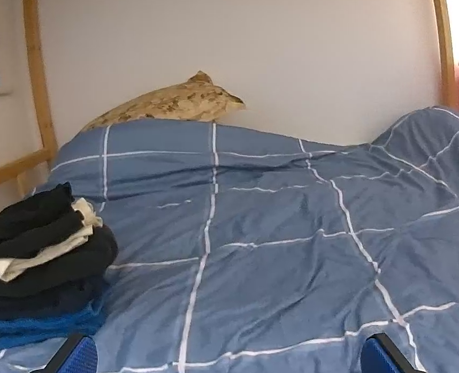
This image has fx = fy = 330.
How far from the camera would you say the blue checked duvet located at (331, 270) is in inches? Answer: 21.4
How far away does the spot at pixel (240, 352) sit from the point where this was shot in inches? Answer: 15.2
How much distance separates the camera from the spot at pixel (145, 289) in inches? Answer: 21.7
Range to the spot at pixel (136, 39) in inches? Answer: 51.7
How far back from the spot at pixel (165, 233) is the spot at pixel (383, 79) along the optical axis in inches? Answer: 24.1
